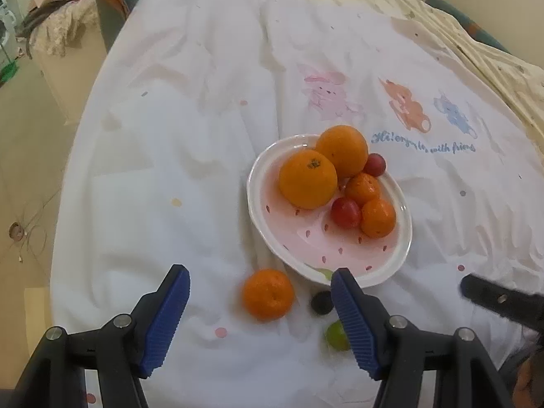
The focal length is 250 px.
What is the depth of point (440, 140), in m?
0.370
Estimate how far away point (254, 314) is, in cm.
19.8
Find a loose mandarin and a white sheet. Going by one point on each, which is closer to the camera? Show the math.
Loose mandarin: pixel (268, 294), depth ≈ 19.8 cm
White sheet: pixel (195, 146), depth ≈ 27.7 cm
Comparison: 19.8 < 27.7
Closer: loose mandarin
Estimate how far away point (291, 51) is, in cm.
42.3
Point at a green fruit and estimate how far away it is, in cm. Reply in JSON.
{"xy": [334, 334], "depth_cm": 19.8}
